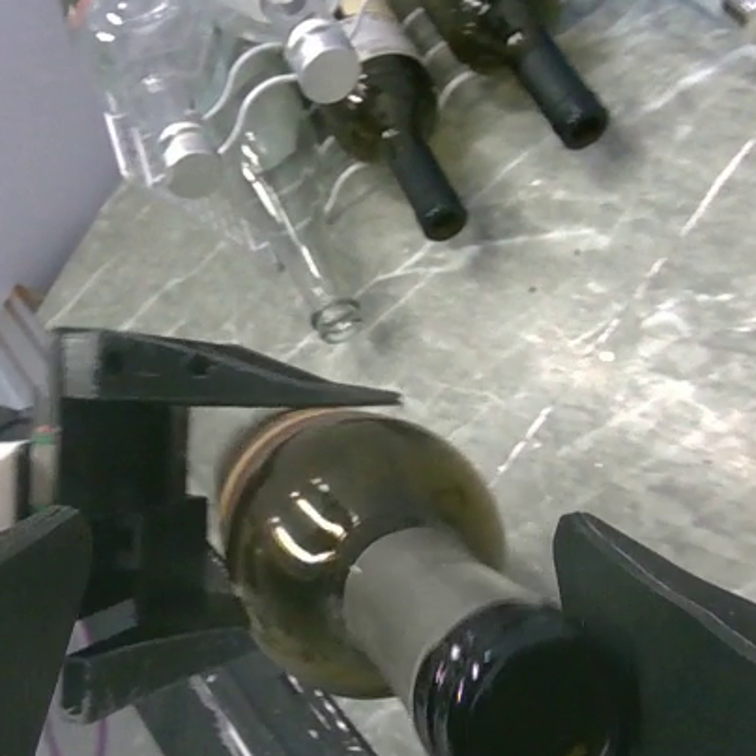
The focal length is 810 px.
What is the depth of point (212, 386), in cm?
27.5
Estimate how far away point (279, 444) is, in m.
0.216
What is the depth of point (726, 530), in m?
0.388
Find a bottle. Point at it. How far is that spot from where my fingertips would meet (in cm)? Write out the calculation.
Where the fingertips would meet: pixel (316, 523), depth ~ 14.9 cm
Bottle: pixel (380, 124), depth ~ 50.8 cm
Forward = object depth - fingertip depth = 50.8 - 14.9 = 35.9 cm
Right of the fingertips ~ 2.6 cm
Down from the fingertips ~ -20.5 cm
Distance = sqrt(forward**2 + right**2 + down**2) = sqrt(35.9**2 + 2.6**2 + (-20.5)**2) = 41.4 cm
